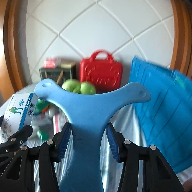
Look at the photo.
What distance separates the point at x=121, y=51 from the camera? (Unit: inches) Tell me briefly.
The point at x=121, y=51 has a depth from the camera of 24.9 inches.

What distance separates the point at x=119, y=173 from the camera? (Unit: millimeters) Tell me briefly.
In camera coordinates, the point at x=119, y=173 has a depth of 225 millimeters.

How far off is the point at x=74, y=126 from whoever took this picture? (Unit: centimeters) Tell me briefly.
From the lens, the point at x=74, y=126 is about 10.0 centimeters away.

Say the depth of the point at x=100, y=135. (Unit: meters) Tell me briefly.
Measured from the camera, the point at x=100, y=135 is 0.097 meters away.

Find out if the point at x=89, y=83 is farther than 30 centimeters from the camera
yes

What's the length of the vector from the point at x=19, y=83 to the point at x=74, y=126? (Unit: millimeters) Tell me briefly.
Taking depth into account, the point at x=19, y=83 and the point at x=74, y=126 are 915 millimeters apart.

